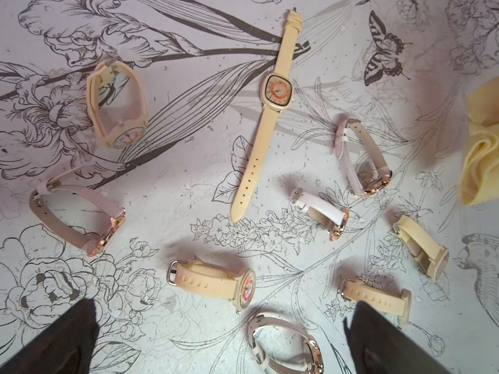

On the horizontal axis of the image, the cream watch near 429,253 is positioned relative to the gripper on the right.
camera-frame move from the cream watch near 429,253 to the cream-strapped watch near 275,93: 15.6 centimetres to the left, 15.2 centimetres up and 0.2 centimetres forward
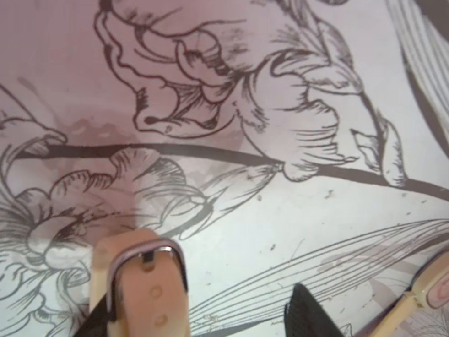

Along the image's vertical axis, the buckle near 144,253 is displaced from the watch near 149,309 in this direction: up.
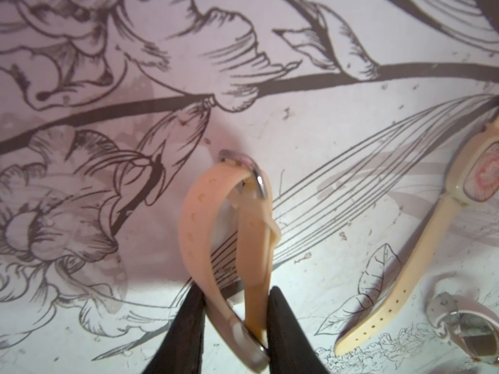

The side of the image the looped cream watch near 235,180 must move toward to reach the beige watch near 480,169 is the right.
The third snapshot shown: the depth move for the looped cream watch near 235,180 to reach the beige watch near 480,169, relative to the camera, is farther
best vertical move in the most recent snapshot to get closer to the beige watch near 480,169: up
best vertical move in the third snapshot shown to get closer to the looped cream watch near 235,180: up
